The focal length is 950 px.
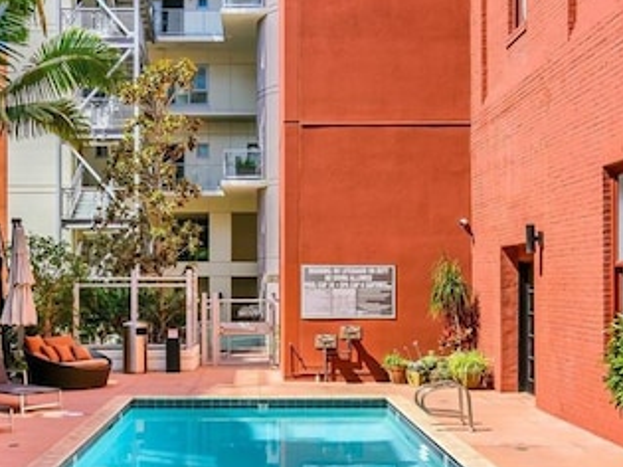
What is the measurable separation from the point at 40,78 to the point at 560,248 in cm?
1012

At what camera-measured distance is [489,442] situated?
10227mm

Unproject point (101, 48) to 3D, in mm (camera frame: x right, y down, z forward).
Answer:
(-3920, -3444, 17702)

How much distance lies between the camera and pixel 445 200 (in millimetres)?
16840

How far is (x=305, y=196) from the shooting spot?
658 inches

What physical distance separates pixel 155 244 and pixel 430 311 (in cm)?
653

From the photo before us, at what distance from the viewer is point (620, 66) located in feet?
32.2

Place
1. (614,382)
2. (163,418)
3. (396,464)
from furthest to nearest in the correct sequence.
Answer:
1. (163,418)
2. (396,464)
3. (614,382)

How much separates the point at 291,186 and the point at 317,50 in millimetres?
2455

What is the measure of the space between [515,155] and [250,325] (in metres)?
11.3

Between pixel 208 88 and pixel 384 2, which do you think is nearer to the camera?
pixel 384 2

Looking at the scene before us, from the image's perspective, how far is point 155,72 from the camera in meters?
20.1

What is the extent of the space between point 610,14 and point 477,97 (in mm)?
6090

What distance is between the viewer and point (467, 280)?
16.8m

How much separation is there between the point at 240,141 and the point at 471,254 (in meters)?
15.9

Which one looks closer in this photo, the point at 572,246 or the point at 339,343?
the point at 572,246

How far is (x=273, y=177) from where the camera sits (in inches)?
1083

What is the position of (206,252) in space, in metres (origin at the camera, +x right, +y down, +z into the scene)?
(-3.49, 0.63, 31.30)

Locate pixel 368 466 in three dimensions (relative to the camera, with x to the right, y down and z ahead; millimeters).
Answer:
(642, 2608, 10511)

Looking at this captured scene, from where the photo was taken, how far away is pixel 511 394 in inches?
559

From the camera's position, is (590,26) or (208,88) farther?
(208,88)

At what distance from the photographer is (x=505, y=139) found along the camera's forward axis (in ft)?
46.9

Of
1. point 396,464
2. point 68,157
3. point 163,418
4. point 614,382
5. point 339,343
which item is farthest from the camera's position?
point 68,157
